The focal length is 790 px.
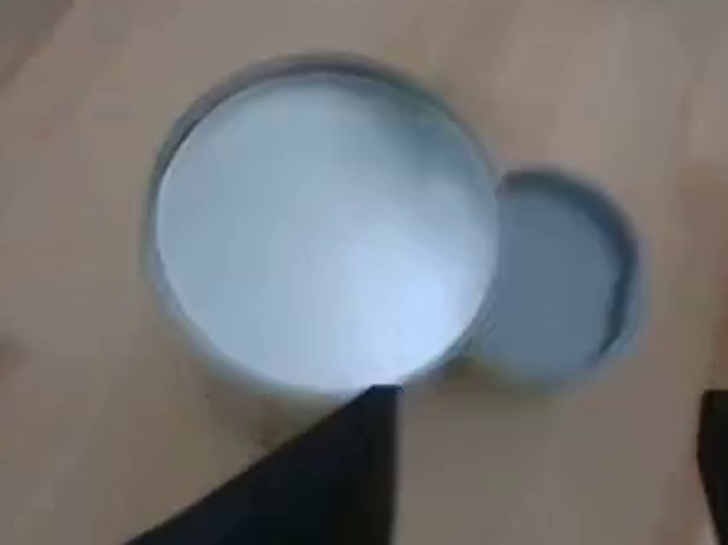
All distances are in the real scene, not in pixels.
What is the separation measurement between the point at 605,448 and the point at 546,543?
0.115 feet

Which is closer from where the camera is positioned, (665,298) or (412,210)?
(412,210)

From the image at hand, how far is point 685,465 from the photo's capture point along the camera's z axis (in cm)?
24.2

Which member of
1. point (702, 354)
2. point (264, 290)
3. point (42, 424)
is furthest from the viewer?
point (702, 354)

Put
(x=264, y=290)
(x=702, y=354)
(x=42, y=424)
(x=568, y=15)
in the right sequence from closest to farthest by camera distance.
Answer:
(x=264, y=290), (x=42, y=424), (x=702, y=354), (x=568, y=15)

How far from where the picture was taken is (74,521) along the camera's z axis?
0.218 m

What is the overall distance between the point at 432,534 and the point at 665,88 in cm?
18.0

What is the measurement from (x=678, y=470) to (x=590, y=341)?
61mm

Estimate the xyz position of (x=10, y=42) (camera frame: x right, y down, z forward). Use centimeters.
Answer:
(-10.3, -6.8, 25.3)

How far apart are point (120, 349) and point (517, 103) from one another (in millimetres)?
149

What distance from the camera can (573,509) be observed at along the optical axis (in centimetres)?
23.4

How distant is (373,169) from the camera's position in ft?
0.504

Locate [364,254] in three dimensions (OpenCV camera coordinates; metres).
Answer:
(0.001, -0.003, 0.150)

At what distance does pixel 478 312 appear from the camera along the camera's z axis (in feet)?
0.488

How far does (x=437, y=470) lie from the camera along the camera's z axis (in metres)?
0.232

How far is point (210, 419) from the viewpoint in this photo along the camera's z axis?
0.752ft

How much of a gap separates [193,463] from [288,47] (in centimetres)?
13.4

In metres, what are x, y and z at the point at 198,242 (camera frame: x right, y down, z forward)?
(-0.029, -0.005, 0.148)

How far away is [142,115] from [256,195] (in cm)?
11.6

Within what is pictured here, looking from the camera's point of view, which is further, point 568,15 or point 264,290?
point 568,15

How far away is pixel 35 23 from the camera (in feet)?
0.838

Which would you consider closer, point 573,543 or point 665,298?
point 573,543

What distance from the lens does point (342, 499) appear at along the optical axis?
0.076 m
